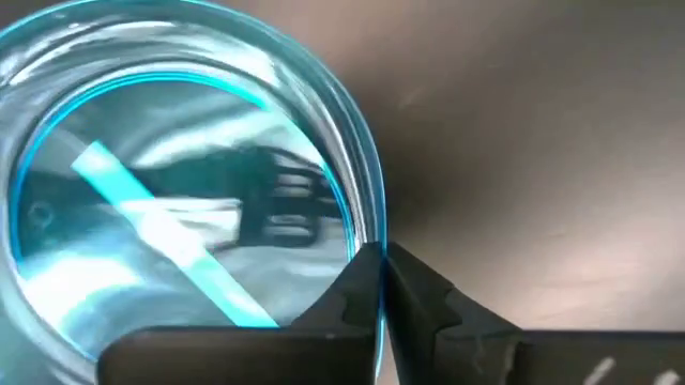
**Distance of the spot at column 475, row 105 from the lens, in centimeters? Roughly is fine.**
12 centimeters.

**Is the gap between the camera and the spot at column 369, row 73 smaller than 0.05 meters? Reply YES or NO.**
NO.

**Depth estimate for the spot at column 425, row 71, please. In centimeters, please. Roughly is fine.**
11 centimeters.

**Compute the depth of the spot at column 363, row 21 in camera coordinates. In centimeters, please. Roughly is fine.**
11 centimeters.

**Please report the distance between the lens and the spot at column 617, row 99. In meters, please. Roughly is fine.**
0.12 meters.

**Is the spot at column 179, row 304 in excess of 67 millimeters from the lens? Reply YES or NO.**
YES.

